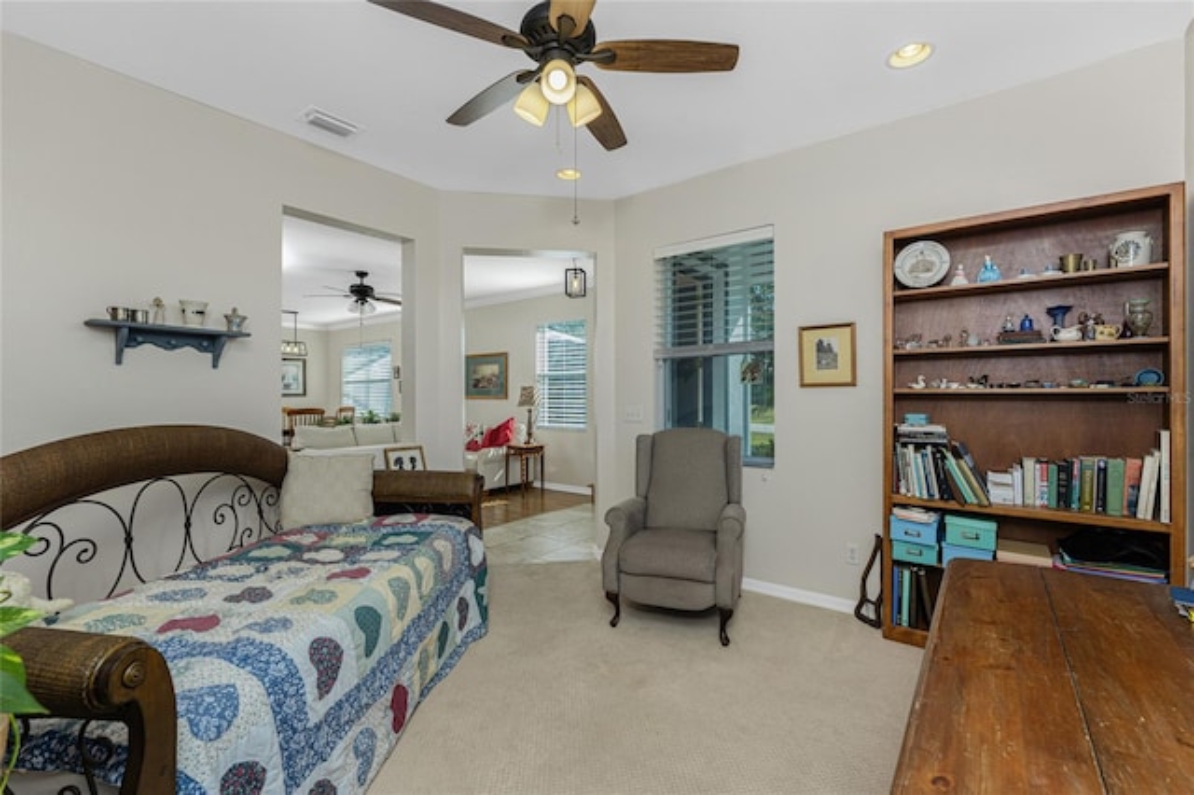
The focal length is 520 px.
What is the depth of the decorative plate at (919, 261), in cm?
262.5
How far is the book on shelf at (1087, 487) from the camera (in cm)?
220.5
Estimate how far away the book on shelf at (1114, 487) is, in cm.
214.6
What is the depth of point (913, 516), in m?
2.57
